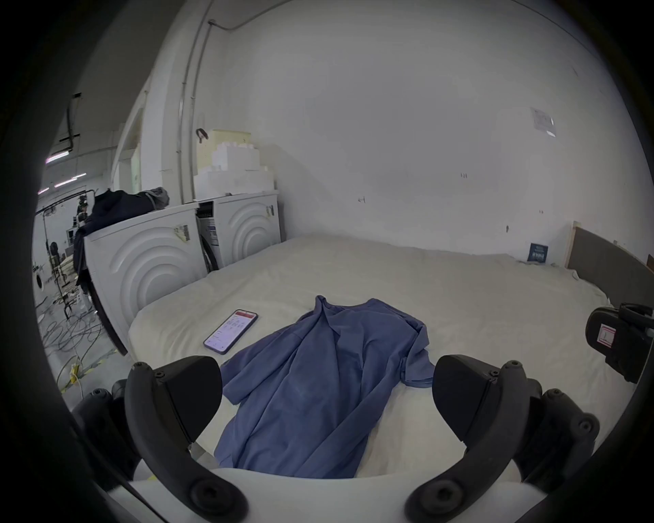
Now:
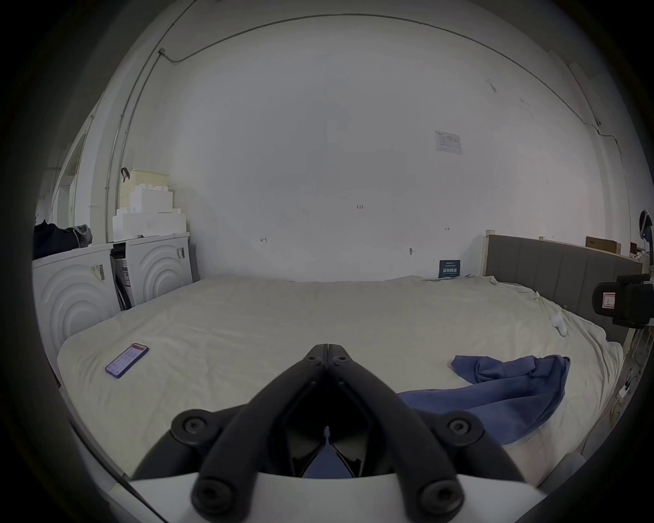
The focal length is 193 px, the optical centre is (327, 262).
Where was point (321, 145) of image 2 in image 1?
[422, 107]
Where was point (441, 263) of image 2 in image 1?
[532, 246]
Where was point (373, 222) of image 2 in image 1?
[475, 193]
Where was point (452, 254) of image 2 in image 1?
[542, 239]
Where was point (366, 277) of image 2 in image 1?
[462, 249]
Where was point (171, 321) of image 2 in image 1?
[277, 283]
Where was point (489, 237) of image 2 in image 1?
[576, 229]
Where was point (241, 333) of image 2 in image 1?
[365, 299]
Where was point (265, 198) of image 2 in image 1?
[364, 157]
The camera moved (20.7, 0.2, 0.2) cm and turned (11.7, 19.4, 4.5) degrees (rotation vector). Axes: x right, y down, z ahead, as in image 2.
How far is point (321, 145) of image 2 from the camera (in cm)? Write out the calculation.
Same point in image 1: (422, 107)
Lens distortion: too large to triangulate
Estimated depth ≈ 110.8 cm
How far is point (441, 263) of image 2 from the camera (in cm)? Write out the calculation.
Same point in image 1: (532, 246)
Lens distortion: too large to triangulate
Estimated depth ≈ 117.2 cm
